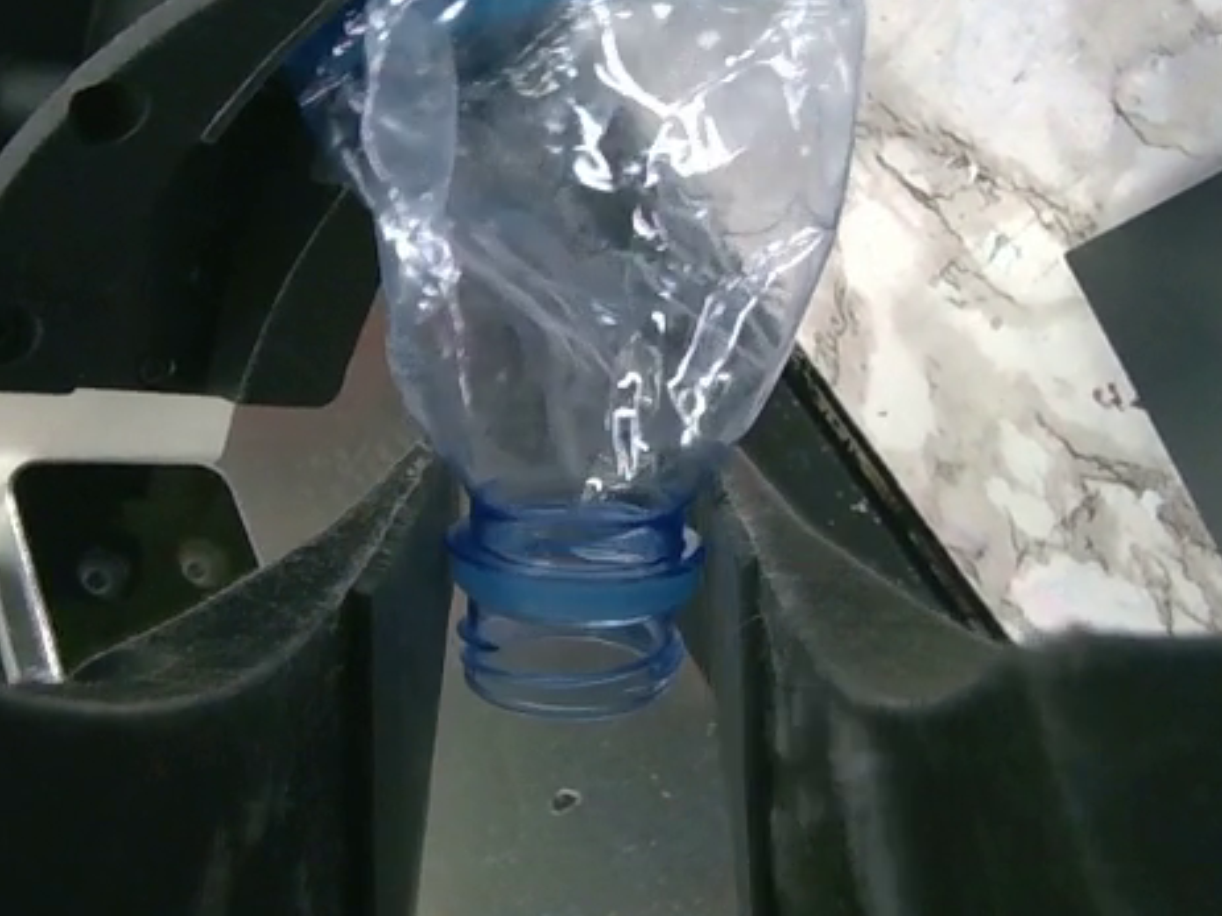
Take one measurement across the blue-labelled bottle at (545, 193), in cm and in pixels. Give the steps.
Physical span ≈ 5.7 cm
Edge pixels: (359, 188), (841, 203)
Span in pixels = sqrt((841 - 359)^2 + (203 - 188)^2) = 482 px
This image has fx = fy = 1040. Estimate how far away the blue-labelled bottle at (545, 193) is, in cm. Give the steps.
Distance = focal length * physical span / span in pixels = 1040 * 5.7 / 482 = 12.3 cm
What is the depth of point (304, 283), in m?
0.16
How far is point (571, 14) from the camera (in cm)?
11.5
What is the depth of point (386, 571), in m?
0.10
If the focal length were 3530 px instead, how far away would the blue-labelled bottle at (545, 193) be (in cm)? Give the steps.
Distance = focal length * physical span / span in pixels = 3530 * 5.7 / 482 = 41.7 cm
